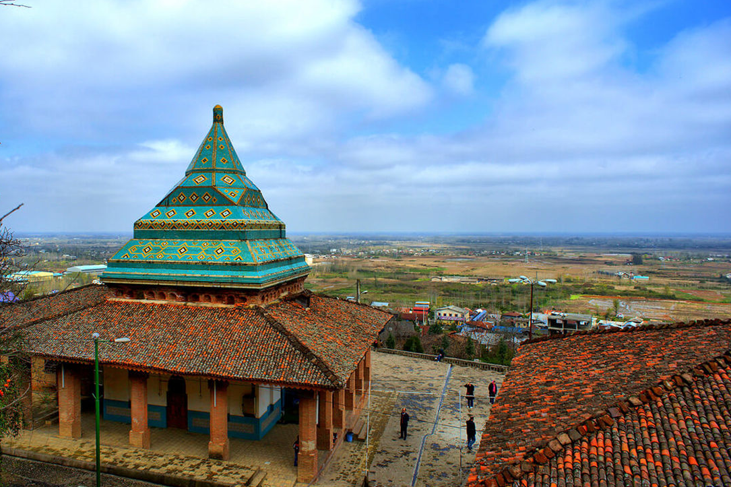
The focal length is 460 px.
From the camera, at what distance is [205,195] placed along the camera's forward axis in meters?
18.2

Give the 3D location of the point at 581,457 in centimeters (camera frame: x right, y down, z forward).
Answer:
(356, 354, 769)

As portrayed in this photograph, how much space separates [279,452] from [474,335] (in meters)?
32.6

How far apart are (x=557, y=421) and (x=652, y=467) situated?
2002mm

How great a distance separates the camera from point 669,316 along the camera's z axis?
2088 inches

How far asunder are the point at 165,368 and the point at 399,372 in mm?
15193

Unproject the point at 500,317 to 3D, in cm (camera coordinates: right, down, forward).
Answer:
(1734, 960, 5990)

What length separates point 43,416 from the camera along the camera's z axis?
16325 mm

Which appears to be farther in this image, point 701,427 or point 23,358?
point 23,358

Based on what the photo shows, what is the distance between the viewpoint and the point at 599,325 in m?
36.0

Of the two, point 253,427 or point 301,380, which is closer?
point 301,380

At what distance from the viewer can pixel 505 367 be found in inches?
1029

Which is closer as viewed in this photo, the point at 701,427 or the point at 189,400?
the point at 701,427

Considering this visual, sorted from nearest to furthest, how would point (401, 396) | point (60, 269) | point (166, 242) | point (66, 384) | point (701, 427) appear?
point (701, 427), point (66, 384), point (166, 242), point (401, 396), point (60, 269)

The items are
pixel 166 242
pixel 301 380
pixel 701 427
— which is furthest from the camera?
pixel 166 242

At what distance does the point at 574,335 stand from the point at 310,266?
1149 cm

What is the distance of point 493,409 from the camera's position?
11031mm

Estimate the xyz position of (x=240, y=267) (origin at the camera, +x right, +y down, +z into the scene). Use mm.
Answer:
(-4359, 848, 15836)

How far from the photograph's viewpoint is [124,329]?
48.2ft

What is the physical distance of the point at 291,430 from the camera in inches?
646

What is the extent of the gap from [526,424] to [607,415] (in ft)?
5.18

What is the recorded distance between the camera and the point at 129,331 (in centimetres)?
1457

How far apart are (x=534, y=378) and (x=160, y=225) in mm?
14202
